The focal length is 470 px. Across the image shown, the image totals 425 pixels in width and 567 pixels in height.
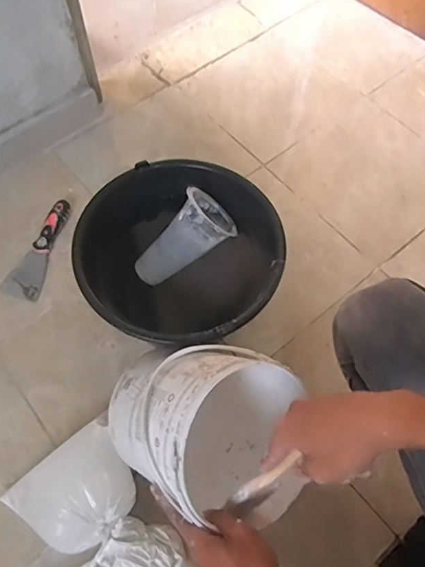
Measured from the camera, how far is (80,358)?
735 mm

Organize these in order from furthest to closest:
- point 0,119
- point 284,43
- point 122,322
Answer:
point 284,43
point 0,119
point 122,322

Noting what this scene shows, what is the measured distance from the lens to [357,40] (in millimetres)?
1054

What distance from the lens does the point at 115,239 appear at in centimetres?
66.4

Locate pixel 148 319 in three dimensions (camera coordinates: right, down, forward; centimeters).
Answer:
(-9.4, 5.4, 68.5)

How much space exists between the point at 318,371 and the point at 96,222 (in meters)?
0.403

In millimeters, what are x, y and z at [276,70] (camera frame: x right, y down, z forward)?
(138, -462, 1021)

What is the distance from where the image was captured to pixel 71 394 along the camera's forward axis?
2.341 feet

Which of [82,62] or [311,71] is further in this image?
[311,71]

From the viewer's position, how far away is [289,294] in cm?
79.1

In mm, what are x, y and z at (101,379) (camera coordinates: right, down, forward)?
(-174, 150, 727)

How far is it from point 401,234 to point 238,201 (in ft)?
1.115

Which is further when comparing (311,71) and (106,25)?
(106,25)

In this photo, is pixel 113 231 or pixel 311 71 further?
pixel 311 71

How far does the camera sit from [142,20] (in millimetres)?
1165

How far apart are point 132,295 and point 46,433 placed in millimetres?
243

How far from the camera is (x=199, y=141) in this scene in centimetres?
93.4

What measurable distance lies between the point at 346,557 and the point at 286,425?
1.215 feet

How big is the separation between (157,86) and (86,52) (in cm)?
17.5

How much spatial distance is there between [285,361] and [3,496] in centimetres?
44.3

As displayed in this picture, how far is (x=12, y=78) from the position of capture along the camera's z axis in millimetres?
798

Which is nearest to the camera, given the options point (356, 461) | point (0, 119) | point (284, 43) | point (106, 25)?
point (356, 461)

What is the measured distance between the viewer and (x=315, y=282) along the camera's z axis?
803 mm
